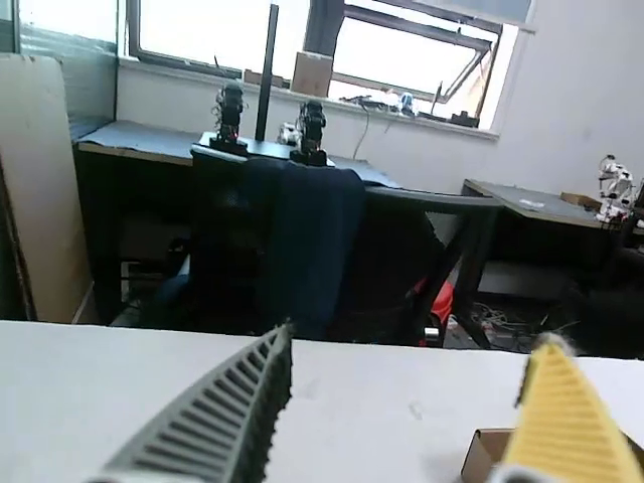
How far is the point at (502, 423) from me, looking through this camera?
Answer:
~0.45 m.
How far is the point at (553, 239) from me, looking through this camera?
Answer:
~2.19 m.
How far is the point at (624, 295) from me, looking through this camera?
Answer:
~1.79 m.
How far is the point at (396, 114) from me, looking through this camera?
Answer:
~2.11 m.
